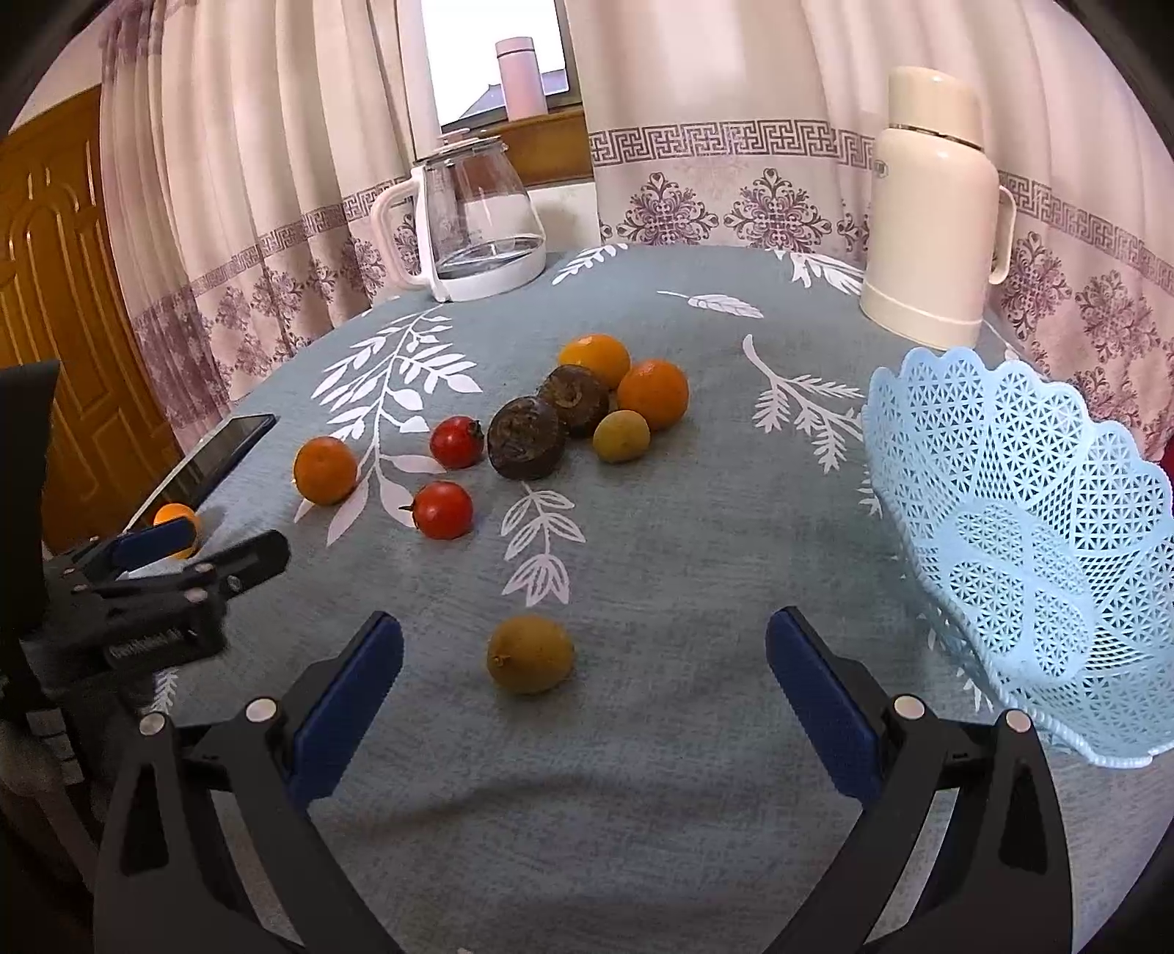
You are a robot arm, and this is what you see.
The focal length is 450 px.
(1) The brown-green fruit at (x=532, y=650) width? Use a full sentence.
Solution: The true width of the brown-green fruit at (x=532, y=650) is 0.028m.
